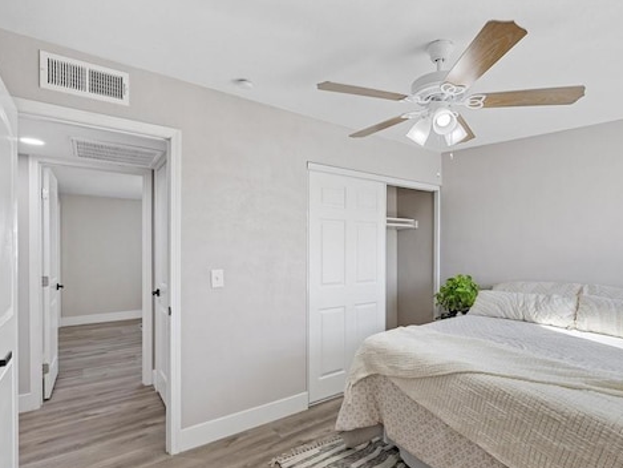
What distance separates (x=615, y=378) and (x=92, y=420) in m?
3.52

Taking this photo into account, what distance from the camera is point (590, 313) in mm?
2533

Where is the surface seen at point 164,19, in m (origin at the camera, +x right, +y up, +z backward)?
(-0.70, 1.03, -1.85)

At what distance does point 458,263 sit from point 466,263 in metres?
0.10

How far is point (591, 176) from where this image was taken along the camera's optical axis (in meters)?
2.99

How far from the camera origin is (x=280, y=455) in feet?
7.68

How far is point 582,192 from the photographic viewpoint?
3.05 metres

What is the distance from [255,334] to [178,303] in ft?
2.09

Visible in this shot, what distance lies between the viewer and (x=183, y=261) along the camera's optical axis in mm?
2513

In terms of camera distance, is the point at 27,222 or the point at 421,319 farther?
the point at 421,319

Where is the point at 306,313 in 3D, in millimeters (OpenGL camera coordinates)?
(-31, -687, -3076)

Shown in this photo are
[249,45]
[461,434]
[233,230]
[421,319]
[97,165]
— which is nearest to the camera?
[461,434]

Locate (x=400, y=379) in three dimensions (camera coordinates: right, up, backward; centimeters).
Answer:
(52, -85, -200)

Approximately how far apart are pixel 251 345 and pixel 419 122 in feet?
6.49

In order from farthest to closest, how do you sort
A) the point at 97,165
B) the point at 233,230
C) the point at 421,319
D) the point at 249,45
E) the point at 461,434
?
the point at 421,319 > the point at 97,165 > the point at 233,230 > the point at 249,45 > the point at 461,434

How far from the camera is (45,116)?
2119 millimetres

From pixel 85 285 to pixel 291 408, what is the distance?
211 inches

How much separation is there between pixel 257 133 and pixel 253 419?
2191mm

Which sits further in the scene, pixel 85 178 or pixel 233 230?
pixel 85 178

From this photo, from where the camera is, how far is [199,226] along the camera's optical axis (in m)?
2.57

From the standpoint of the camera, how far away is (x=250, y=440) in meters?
2.55

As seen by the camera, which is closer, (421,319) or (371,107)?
(371,107)

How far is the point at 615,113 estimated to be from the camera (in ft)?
8.90
